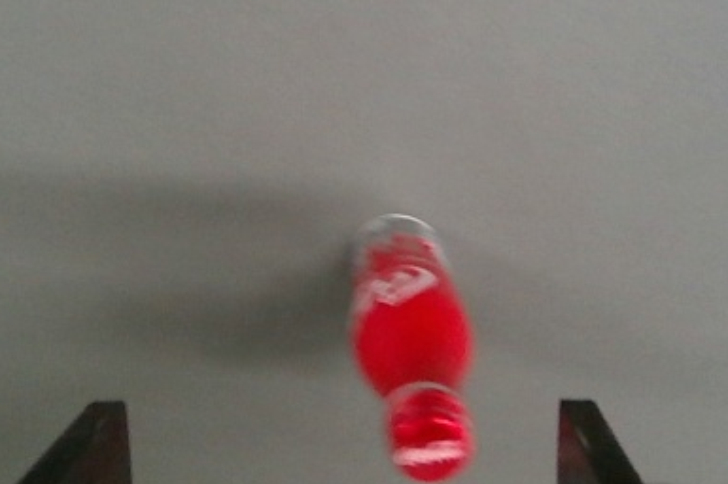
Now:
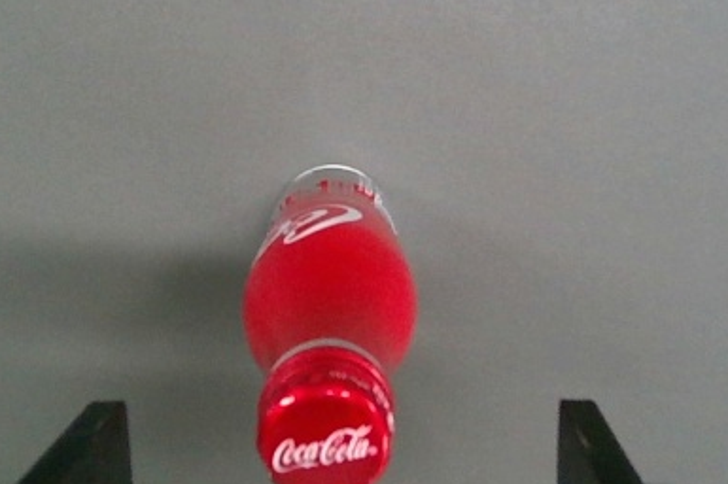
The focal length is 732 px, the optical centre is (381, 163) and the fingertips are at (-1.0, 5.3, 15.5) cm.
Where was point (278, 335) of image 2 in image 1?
[389, 375]
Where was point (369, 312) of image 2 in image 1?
[449, 359]
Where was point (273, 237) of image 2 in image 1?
[374, 295]
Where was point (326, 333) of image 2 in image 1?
[424, 377]
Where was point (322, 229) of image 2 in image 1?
[414, 296]
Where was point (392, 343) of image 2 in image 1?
[460, 378]
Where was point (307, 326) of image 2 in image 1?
[409, 371]
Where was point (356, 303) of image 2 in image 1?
[441, 354]
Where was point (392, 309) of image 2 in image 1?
[462, 353]
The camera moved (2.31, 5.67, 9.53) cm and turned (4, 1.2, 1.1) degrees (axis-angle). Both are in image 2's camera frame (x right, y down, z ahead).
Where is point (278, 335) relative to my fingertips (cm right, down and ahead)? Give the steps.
In image 1: (389, 375)
Lens distortion: small
Without the rotation = (389, 375) rotated by (-4, -1.2, -1.1) degrees = (378, 432)
Parallax in x = 378 - 278 = 100 px
Pixels from centre = 378 - 381 = -3 px
Depth = (focal length × move right - pixels from centre × move ahead) / parallax = (732 × 2.31 - (-3) × 9.53) / 100 = (1690.92 - (-28.59)) / 100 = 1719.51 / 100 = 17.2 cm
Right of the camera = (x - centre x) × depth / focal length = (278 - 381) × 17.2 / 732 = -2.4 cm
Down from the camera = (y - centre y) × depth / focal length = (335 - 163) × 17.2 / 732 = 4.0 cm
Offset = (right, down, depth) - fingertips = (-2.4, 4.0, 17.2) - (-1.0, 5.3, 15.5) = (-1.4, -1.3, 1.7) cm
Between the fingers? no
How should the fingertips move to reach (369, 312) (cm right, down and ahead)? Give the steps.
In image 1: (449, 359)
Lens distortion: small
Without the rotation = (449, 359) rotated by (-4, -1.2, -1.1) degrees = (439, 413)
Parallax in y = 413 - 312 = 101 px
Pixels from centre = 413 - 163 = 250 px
Depth = (focal length × move down - pixels from centre × move ahead) / parallax = (732 × 5.67 - 250 × 9.53) / 101 = (4150.44 - 2382.5) / 101 = 1767.94 / 101 = 17.5 cm
Right of the camera = (x - centre x) × depth / focal length = (369 - 381) × 17.5 / 732 = -0.3 cm
Down from the camera = (y - centre y) × depth / focal length = (312 - 163) × 17.5 / 732 = 3.6 cm
Offset = (right, down, depth) - fingertips = (-0.3, 3.6, 17.5) - (-1.0, 5.3, 15.5) = (0.7, -1.7, 2.0) cm
Between the fingers? no
